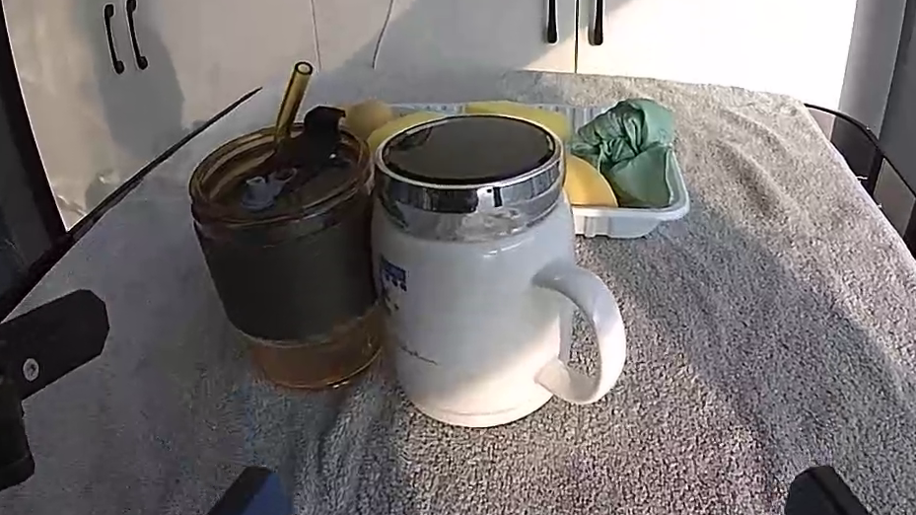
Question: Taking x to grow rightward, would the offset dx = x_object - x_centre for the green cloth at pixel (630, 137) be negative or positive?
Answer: positive

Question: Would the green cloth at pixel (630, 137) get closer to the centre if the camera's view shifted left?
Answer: no

